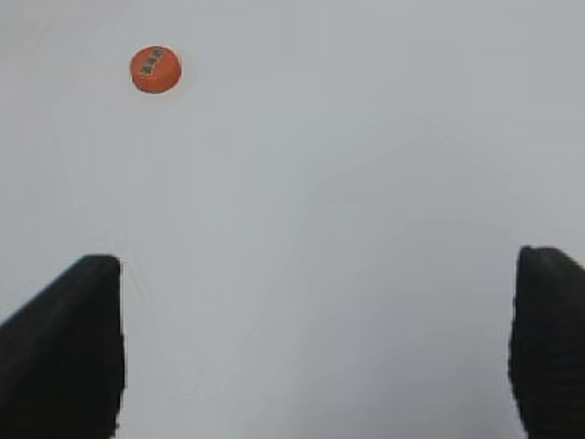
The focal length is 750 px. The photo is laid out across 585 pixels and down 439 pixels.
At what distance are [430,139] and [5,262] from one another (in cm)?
24.1

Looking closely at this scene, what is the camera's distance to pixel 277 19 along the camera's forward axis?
1.605 feet

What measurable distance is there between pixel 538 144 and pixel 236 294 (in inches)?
7.56

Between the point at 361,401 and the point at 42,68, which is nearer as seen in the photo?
the point at 361,401

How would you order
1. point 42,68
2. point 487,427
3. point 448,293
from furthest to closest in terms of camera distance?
point 42,68 → point 448,293 → point 487,427

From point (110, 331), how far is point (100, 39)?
0.407m

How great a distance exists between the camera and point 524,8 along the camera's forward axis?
0.484m

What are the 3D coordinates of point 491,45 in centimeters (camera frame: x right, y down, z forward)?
(12.7, -11.0, 46.9)

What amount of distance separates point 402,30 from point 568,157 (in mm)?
135

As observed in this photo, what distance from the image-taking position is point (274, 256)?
0.400 metres

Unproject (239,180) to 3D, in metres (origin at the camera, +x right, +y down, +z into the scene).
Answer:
(-0.030, -0.022, 0.425)

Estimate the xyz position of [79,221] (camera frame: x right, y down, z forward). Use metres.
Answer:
(-0.115, 0.000, 0.417)

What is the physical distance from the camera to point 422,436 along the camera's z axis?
35.0 cm

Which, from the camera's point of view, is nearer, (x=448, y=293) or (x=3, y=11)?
(x=448, y=293)

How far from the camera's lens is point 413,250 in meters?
0.397

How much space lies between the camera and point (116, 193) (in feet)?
1.395

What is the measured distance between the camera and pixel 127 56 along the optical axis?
1.570 feet

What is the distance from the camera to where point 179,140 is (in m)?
0.442

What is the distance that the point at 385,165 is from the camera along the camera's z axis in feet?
1.397

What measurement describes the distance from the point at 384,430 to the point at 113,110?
0.797 ft

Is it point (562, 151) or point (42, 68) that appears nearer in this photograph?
point (562, 151)

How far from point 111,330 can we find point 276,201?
30.3 cm

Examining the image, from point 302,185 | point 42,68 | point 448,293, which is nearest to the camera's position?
point 448,293
